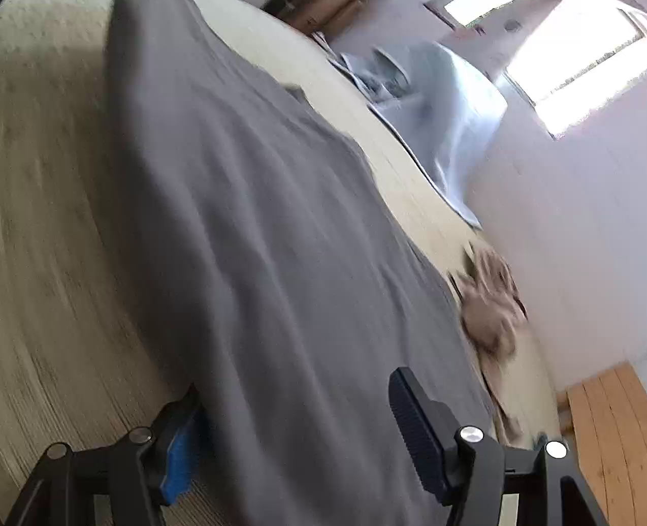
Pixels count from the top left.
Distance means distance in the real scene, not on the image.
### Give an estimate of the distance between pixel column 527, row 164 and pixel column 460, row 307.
1118 mm

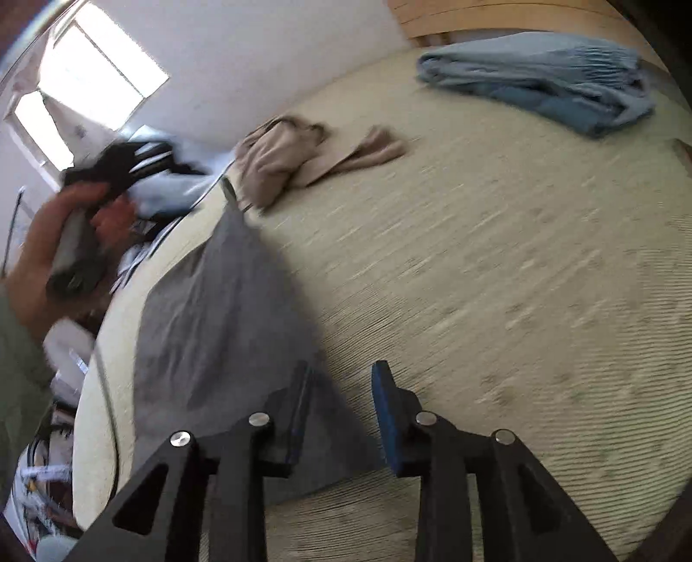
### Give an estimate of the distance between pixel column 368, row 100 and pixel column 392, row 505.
637 mm

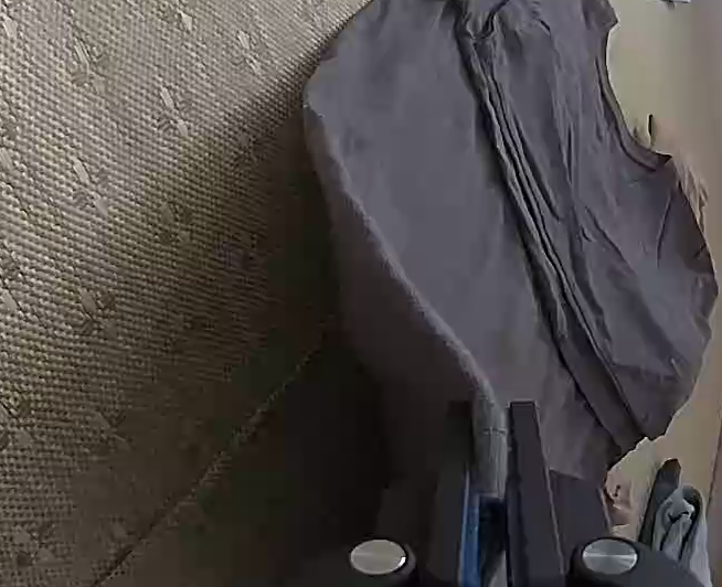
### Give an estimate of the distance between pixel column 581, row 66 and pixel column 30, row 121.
472 mm

